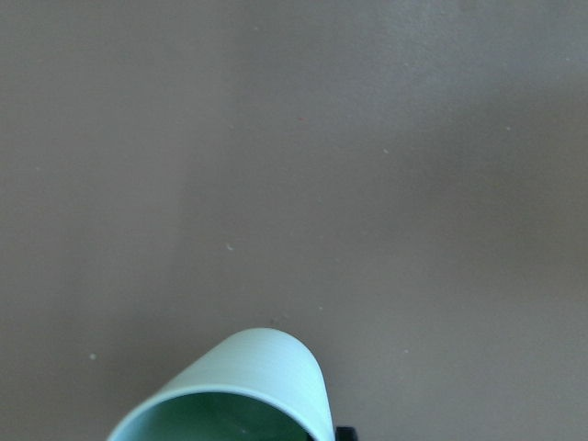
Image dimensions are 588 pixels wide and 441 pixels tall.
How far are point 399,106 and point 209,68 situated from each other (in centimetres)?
9.7

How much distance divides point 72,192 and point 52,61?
0.225 ft

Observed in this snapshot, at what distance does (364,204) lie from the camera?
212mm

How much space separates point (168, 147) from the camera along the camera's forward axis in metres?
0.22

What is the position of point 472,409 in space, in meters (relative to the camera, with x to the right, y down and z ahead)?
(0.089, 0.096, 0.213)

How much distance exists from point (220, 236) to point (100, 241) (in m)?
0.06

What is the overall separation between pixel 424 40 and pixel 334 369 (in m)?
0.17

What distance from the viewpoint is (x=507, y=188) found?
20.8cm

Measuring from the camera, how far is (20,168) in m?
0.22

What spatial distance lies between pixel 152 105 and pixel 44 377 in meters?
0.16

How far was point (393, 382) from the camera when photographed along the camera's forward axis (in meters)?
0.21

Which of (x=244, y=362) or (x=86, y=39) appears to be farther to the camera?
(x=86, y=39)

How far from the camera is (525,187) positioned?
0.679 ft

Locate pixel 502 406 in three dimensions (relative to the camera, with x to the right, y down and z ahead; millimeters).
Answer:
(104, 94, 212)

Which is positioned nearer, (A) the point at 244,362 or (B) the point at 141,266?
(A) the point at 244,362

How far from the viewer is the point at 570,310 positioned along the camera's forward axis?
208 mm

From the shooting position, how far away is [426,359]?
0.701ft

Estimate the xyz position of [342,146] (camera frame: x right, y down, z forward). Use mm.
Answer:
(23, -36, 212)

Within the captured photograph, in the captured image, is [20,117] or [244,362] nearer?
[244,362]

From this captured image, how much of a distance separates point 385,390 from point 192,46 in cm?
20.0

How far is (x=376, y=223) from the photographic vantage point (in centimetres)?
21.2
